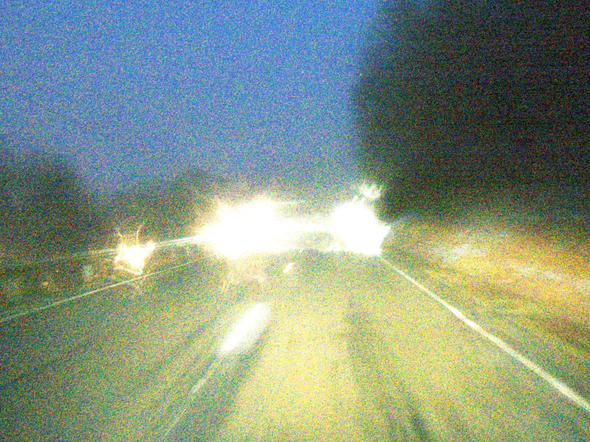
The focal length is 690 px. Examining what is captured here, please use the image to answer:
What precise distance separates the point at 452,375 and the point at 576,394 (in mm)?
1235

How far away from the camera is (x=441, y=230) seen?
1223 inches

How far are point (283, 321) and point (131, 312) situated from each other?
266cm

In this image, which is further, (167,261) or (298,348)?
(167,261)

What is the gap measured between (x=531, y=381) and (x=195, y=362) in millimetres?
3466

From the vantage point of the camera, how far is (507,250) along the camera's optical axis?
17933 mm

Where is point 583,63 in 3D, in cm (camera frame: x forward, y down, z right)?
(1734, -387, 742)

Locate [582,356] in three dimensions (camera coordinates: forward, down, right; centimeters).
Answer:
(715, 137, 304)

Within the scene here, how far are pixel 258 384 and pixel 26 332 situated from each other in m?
4.37

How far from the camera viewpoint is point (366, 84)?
3401 centimetres

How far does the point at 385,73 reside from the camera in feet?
104

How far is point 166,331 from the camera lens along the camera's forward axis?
9660mm

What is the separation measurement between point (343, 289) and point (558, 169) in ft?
33.7

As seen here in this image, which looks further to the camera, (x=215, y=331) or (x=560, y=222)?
(x=560, y=222)

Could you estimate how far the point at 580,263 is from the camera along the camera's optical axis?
41.7ft

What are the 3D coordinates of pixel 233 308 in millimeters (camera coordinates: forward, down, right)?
(12052, 1434, -1058)

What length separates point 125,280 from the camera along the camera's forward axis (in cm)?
1753

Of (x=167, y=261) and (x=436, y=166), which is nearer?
(x=167, y=261)

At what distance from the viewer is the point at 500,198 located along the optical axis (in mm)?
26172

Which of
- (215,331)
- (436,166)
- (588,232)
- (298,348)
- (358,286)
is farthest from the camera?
(436,166)

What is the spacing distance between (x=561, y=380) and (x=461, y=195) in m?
28.2

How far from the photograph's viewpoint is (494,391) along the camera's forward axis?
20.4 ft

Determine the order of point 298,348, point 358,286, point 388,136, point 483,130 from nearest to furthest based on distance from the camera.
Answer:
point 298,348, point 358,286, point 483,130, point 388,136
